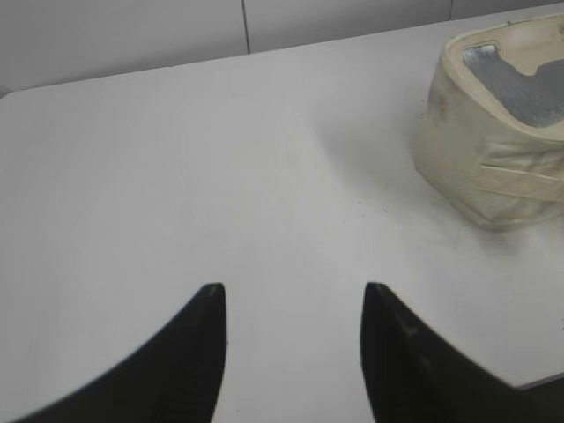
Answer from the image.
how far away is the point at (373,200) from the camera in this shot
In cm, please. 47.4cm
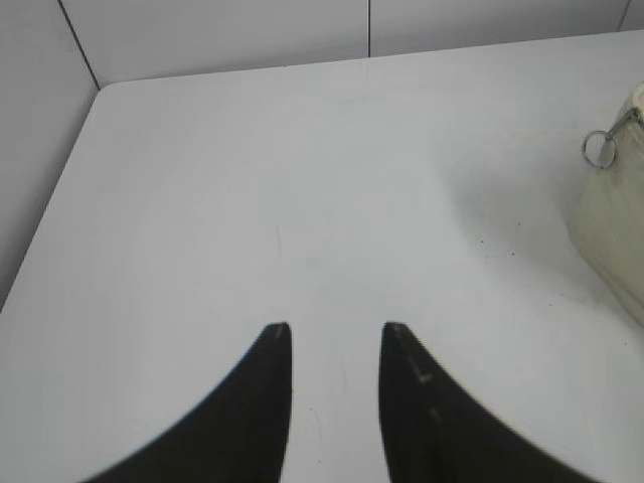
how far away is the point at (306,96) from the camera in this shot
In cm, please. 64.2cm
